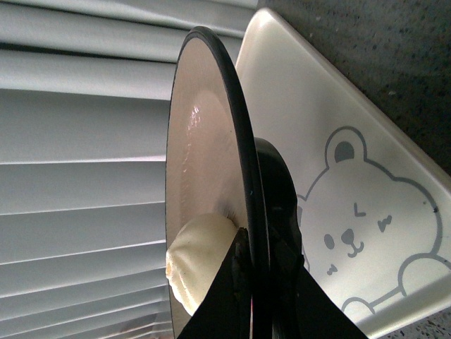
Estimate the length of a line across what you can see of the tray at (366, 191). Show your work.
Actual span: about 18.2 cm
Opposite edges: (310, 44), (415, 321)
Span in the image = sqrt((415 - 310)^2 + (321 - 44)^2) = 296 px
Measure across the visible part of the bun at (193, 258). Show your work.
Actual span: about 5.0 cm
Opposite edges: (174, 297), (216, 214)
Span in the image = sqrt((216 - 174)^2 + (297 - 214)^2) = 93 px
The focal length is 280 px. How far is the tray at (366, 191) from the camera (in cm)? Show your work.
Depth = focal length * actual span / span in the image = 280 * 18.2 / 296 = 17.2 cm
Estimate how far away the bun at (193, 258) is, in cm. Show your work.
Depth = focal length * actual span / span in the image = 280 * 5.0 / 93 = 15.1 cm
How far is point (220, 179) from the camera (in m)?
0.177
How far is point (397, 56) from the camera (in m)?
0.142
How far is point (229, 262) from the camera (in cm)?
7.8
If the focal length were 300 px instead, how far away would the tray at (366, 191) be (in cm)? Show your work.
Depth = focal length * actual span / span in the image = 300 * 18.2 / 296 = 18.4 cm
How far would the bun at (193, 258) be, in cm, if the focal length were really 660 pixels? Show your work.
Depth = focal length * actual span / span in the image = 660 * 5.0 / 93 = 35.5 cm
